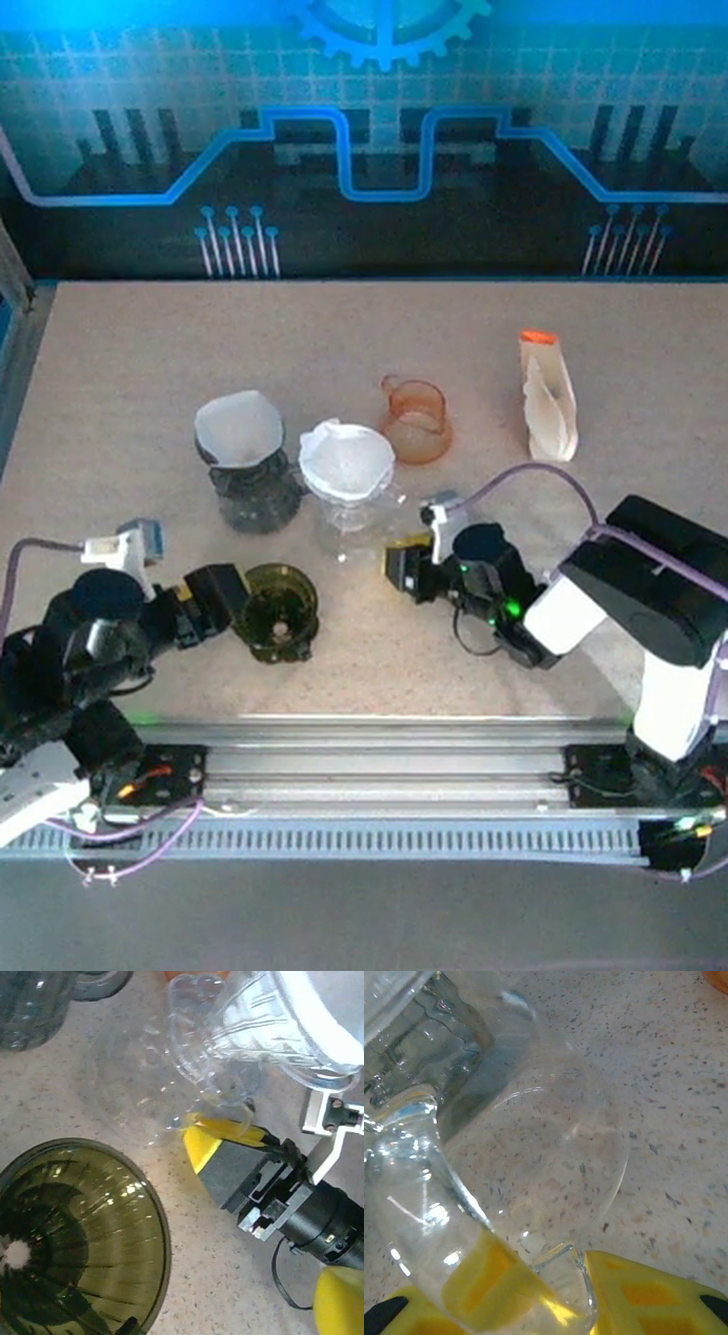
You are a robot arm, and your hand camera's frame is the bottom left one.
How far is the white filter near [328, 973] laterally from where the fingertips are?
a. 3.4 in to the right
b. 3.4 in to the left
a.
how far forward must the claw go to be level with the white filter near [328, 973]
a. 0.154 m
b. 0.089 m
a.
